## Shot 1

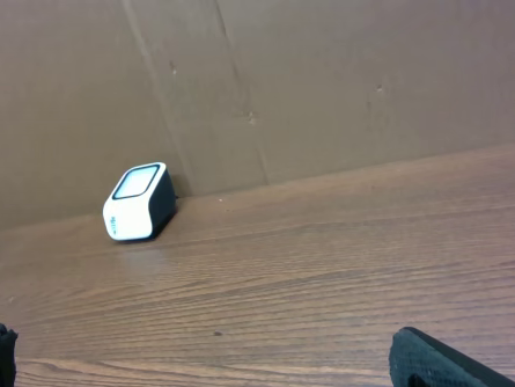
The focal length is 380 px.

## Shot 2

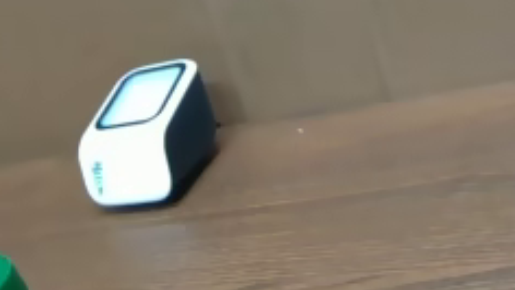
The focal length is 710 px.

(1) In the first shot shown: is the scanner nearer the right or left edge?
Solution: Left.
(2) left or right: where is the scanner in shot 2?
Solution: Left.
